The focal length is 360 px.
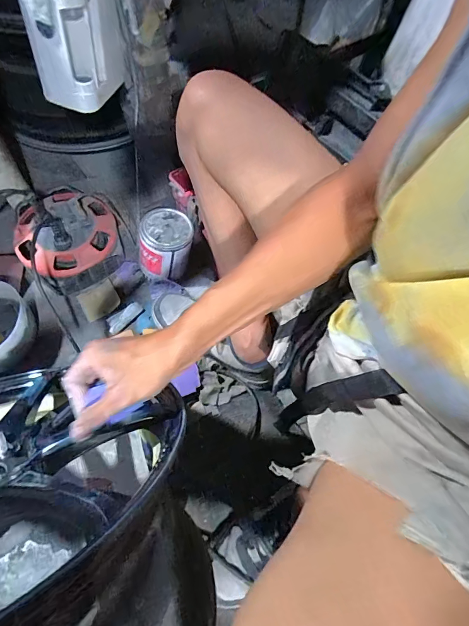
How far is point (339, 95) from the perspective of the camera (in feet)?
1.920

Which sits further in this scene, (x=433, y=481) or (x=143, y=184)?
(x=143, y=184)

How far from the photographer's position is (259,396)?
2.210 feet

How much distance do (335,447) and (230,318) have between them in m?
0.183

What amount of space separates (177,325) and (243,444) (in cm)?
36.4

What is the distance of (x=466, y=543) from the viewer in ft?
0.917

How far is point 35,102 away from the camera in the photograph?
75.8 centimetres

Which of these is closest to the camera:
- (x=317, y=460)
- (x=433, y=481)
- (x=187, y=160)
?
(x=433, y=481)

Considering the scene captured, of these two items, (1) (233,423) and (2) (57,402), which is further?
(1) (233,423)

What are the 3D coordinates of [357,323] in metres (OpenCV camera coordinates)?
(0.116, 0.009, 0.383)

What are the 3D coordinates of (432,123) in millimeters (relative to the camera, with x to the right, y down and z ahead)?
(124, -124, 250)

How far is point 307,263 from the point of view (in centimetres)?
35.4

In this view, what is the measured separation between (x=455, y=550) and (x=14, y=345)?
59.9 centimetres

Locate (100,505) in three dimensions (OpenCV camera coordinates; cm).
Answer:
(-9.4, 12.9, 23.6)

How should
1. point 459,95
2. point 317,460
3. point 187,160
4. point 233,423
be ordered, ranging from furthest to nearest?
point 233,423 → point 187,160 → point 317,460 → point 459,95

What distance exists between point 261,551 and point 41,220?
0.674 m

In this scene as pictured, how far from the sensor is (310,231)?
350mm

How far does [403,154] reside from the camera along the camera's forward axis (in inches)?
11.17

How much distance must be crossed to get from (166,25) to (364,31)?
712mm

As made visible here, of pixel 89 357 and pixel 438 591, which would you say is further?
pixel 89 357

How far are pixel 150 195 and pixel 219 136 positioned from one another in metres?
0.347

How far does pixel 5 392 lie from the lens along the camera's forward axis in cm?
50.2

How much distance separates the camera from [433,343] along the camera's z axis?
0.247 m
